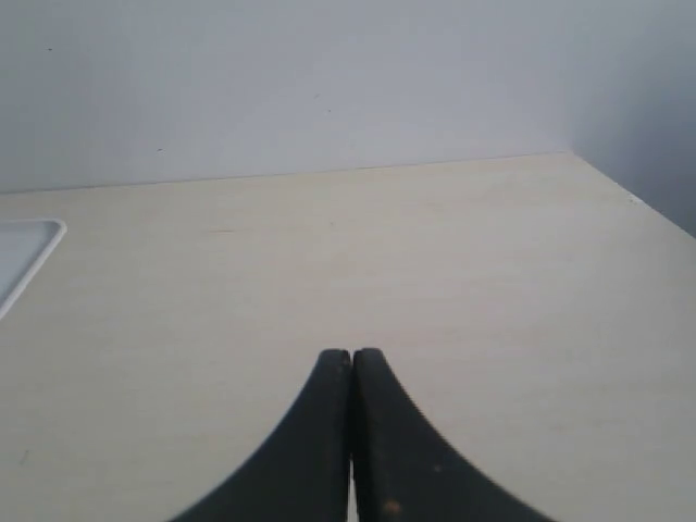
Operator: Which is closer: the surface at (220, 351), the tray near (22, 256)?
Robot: the surface at (220, 351)
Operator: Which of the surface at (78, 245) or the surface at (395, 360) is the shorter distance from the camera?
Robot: the surface at (395, 360)
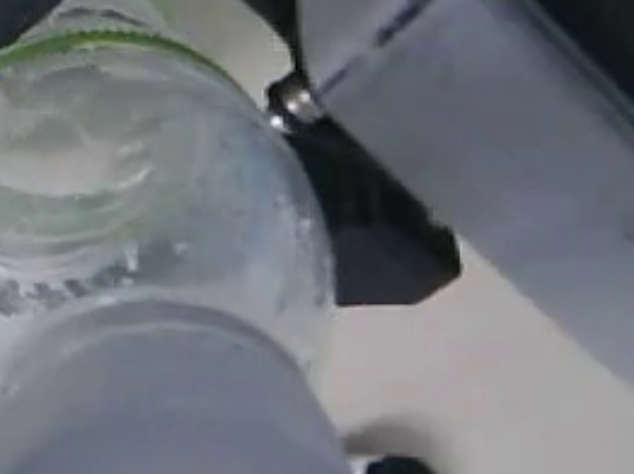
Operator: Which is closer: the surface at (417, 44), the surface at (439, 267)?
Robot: the surface at (417, 44)
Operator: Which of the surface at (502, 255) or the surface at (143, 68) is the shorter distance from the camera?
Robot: the surface at (502, 255)
